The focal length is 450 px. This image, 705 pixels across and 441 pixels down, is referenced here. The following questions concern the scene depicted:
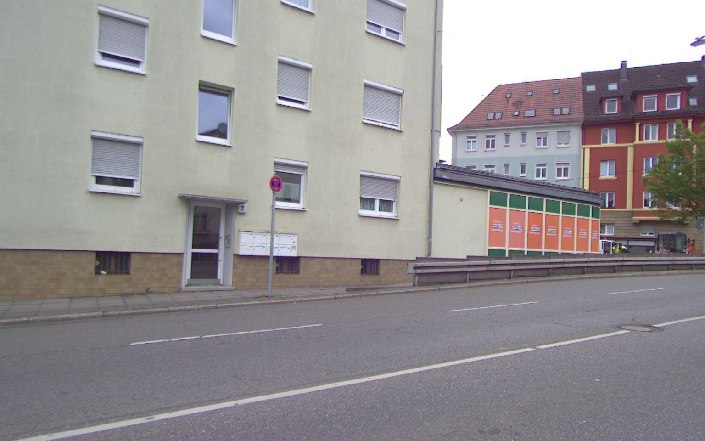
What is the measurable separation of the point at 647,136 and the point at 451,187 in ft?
131

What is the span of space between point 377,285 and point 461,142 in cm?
4384

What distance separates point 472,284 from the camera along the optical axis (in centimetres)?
1377

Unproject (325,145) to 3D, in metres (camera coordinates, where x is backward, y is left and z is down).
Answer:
(-14.09, 0.84, -2.23)

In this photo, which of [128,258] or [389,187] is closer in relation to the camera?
[128,258]

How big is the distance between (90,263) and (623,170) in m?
50.3

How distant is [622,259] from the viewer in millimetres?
19073

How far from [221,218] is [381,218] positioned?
5.18 metres

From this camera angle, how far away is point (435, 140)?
16.4 m

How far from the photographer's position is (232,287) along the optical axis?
1208 centimetres

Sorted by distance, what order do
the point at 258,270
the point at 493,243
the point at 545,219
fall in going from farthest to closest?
the point at 545,219, the point at 493,243, the point at 258,270

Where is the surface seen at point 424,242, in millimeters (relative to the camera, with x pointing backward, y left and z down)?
(-16044, -2571, 753)

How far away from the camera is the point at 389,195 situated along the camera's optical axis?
1552 cm

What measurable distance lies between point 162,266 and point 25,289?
2.84m

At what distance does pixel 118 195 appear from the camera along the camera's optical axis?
11099 millimetres

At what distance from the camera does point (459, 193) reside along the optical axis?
1715 centimetres

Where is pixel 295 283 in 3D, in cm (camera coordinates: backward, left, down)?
(-1351, 169, 180)

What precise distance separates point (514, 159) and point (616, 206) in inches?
454

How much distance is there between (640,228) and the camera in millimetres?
46348

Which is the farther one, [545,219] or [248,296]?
[545,219]

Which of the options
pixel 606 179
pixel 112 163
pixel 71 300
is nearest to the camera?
pixel 71 300

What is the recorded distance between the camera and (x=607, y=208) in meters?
47.1

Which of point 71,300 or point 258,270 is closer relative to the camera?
point 71,300
